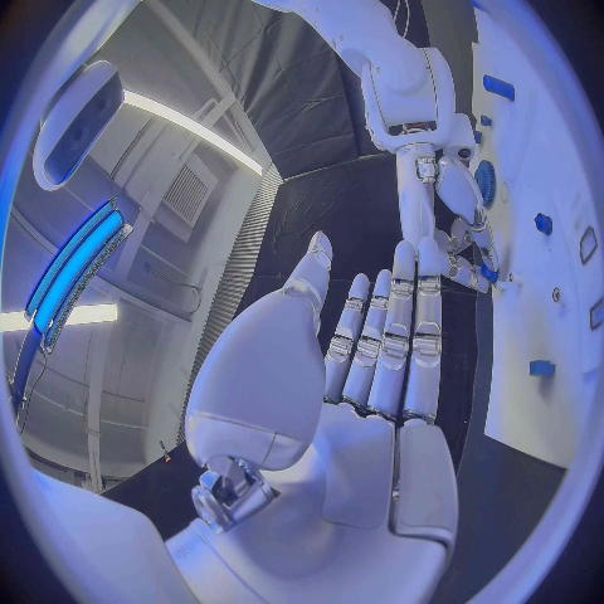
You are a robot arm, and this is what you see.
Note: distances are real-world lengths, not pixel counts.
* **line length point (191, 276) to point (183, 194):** 33 in
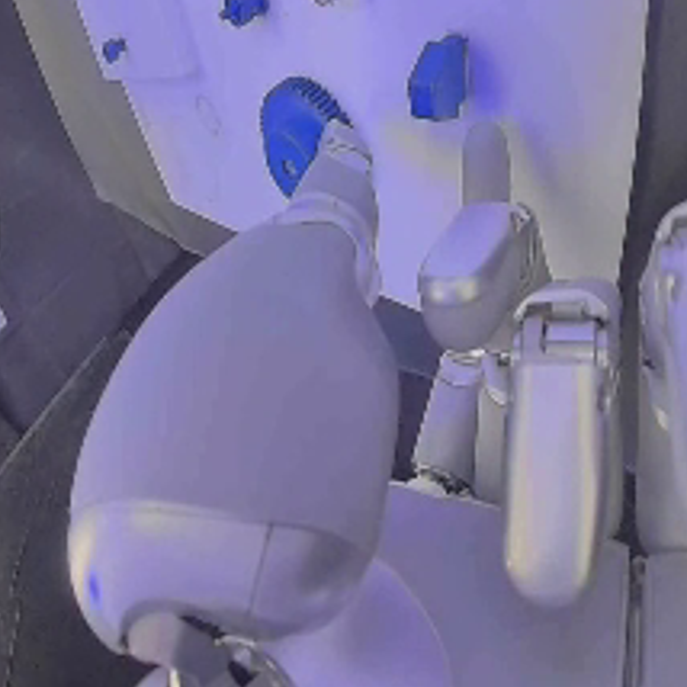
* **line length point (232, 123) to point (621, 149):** 9 in
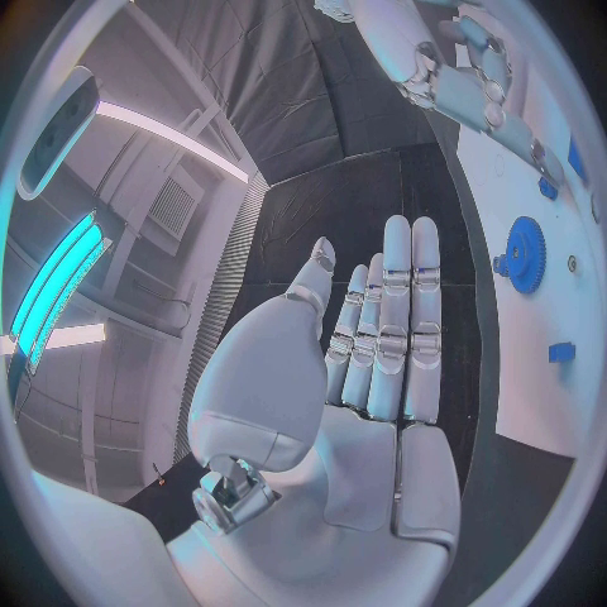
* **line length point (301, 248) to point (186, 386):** 51 in
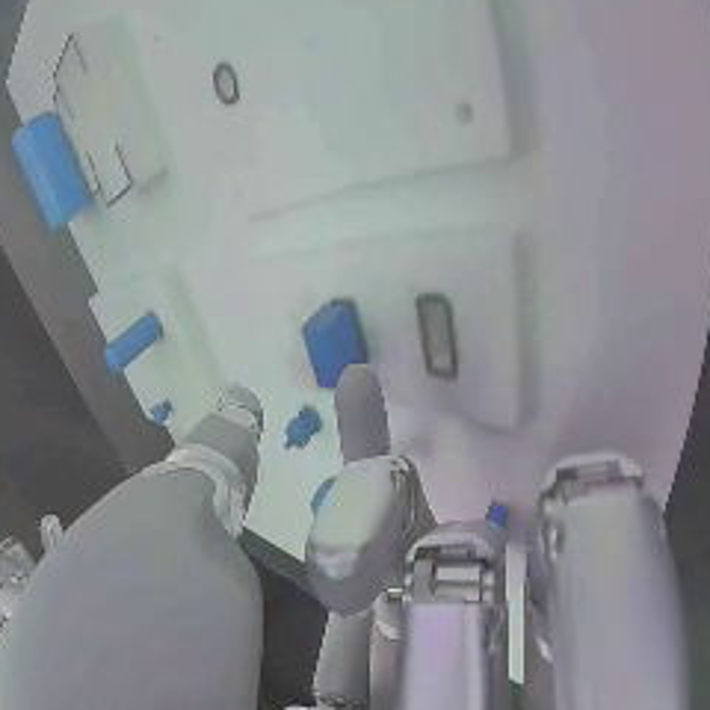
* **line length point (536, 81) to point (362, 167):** 2 in
